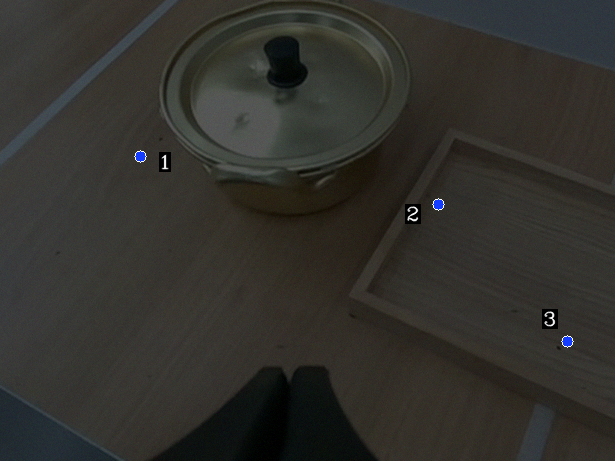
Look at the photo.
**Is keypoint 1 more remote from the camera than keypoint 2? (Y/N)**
Y.

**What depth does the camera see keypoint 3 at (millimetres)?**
Roughly 341 millimeters.

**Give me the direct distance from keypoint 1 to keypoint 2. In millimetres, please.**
Roughly 237 millimeters.

